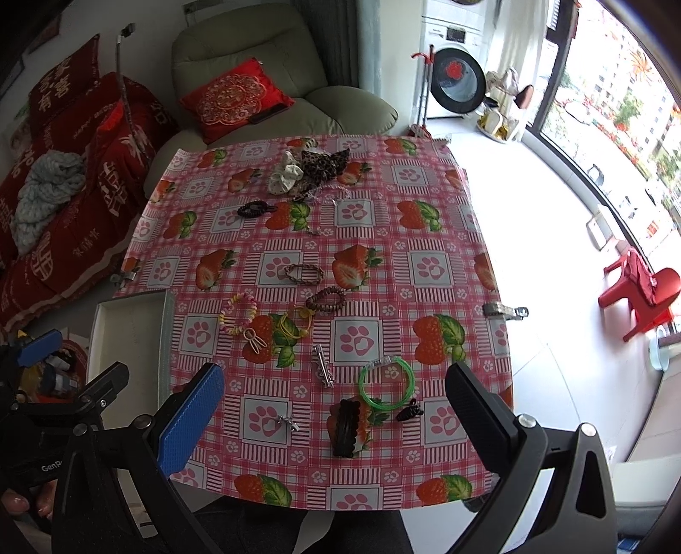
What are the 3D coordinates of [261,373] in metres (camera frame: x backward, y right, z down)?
(-0.358, -0.105, 0.121)

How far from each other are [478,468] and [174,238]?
70.5 cm

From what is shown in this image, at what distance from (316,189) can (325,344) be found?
0.315 m

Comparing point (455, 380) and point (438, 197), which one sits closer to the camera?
point (455, 380)

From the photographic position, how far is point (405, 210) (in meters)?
0.483

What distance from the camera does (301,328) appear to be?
38.7 centimetres

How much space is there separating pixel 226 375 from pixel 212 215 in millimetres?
341

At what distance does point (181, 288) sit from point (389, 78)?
1.298 meters

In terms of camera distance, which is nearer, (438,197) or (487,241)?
(438,197)

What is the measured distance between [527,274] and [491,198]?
1.704 ft

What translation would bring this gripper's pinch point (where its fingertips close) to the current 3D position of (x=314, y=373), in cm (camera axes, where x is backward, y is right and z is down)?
(-22.8, -2.8, 8.0)

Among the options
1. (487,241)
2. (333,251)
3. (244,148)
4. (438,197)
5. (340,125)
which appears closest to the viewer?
(333,251)

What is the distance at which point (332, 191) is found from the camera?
0.515m

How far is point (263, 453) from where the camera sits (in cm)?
30.6

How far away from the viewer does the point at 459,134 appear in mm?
1611

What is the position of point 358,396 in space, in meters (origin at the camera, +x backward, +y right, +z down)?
(-0.337, 0.034, 0.144)

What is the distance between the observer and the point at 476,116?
1738 millimetres

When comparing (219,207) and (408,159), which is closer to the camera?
(219,207)

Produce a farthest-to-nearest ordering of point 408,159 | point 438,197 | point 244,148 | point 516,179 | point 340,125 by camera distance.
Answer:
1. point 516,179
2. point 340,125
3. point 244,148
4. point 408,159
5. point 438,197

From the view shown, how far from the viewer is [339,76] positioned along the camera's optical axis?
3.333 feet

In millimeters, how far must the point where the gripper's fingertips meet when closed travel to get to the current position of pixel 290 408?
249

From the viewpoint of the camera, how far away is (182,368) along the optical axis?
0.363 metres

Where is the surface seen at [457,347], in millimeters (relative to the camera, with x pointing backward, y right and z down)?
(-359, 188, 87)

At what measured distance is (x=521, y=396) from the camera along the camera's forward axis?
2.703 feet

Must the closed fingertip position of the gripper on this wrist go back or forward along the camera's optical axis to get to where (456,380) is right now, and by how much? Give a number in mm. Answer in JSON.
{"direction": "back", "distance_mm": 31}

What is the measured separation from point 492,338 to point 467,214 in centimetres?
25.8

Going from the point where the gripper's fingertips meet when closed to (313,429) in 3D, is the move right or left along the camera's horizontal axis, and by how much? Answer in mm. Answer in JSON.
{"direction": "left", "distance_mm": 28}
